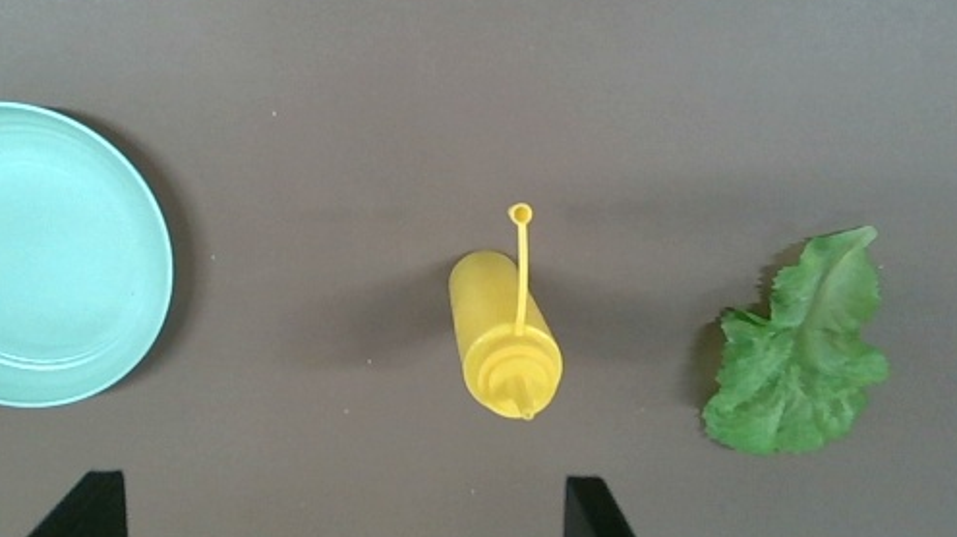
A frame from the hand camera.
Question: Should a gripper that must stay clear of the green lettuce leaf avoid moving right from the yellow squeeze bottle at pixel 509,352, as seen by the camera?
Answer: Yes.

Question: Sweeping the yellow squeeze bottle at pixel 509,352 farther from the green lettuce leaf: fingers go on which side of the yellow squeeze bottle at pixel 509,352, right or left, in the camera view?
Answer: Right.

